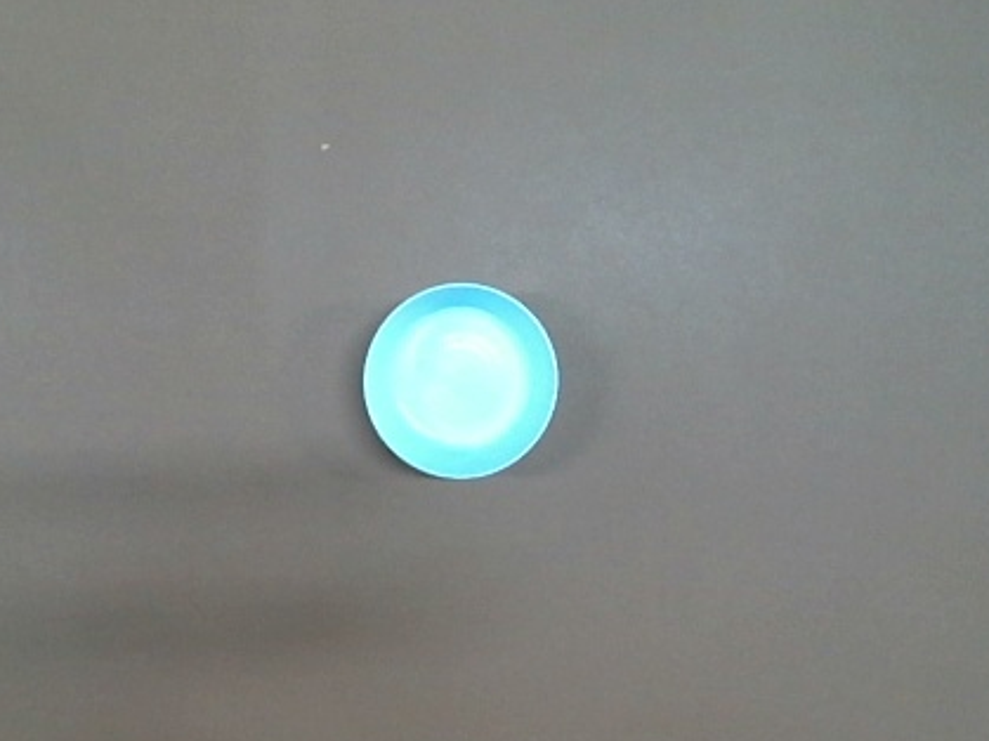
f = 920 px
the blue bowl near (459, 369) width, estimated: 0.12 m
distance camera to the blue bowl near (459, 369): 0.60 m
